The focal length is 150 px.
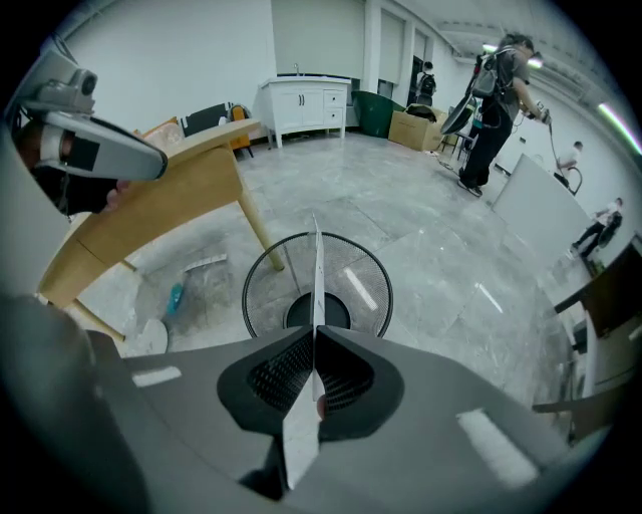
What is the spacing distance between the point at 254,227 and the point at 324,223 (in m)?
0.368

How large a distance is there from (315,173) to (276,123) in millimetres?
989

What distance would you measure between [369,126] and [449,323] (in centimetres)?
265.9

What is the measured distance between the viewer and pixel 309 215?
0.743 m

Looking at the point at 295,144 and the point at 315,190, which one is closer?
the point at 315,190

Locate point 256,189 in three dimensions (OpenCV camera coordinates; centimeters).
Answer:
(-41.9, -42.5, 94.1)

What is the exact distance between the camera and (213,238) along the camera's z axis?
0.667 meters

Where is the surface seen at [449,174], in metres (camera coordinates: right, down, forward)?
(1.360, -0.813, 1.186)

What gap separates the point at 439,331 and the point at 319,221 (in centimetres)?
65.3

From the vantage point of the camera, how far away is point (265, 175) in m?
1.077

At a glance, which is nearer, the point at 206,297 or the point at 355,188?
the point at 206,297

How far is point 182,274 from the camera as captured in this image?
0.541 meters

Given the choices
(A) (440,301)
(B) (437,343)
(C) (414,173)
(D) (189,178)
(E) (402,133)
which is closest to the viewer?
(D) (189,178)

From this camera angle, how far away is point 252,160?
4.426 ft

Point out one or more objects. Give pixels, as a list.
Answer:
- thin white card (320, 273)

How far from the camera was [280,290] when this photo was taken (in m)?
0.502

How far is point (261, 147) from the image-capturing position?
1676 millimetres

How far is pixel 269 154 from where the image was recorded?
1.432 meters
